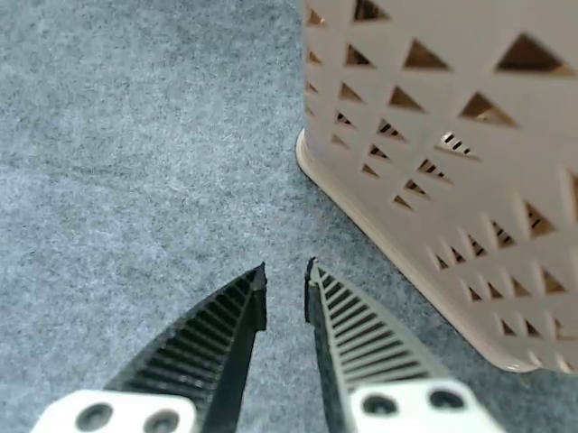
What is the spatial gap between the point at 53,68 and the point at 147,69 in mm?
49

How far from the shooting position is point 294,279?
17.9cm

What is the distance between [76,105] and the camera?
0.20 meters

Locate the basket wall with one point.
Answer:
[433,135]

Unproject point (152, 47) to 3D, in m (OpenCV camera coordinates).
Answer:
(-0.071, -0.088, 0.213)

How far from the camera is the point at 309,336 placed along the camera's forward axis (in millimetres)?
172

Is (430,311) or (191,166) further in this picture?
(191,166)

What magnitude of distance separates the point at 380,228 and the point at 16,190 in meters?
0.17

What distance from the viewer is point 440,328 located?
0.17 m

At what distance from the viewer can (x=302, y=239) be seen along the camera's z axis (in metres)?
0.18

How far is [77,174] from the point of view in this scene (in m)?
0.20

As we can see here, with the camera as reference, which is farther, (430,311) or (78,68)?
(78,68)

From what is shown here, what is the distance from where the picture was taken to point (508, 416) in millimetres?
163

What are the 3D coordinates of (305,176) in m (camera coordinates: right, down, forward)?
(0.008, -0.019, 0.191)

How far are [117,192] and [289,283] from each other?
9.1cm

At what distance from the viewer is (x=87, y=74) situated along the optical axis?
8.24 inches

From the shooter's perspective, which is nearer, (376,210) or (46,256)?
(376,210)

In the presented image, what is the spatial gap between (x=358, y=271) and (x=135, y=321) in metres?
0.10
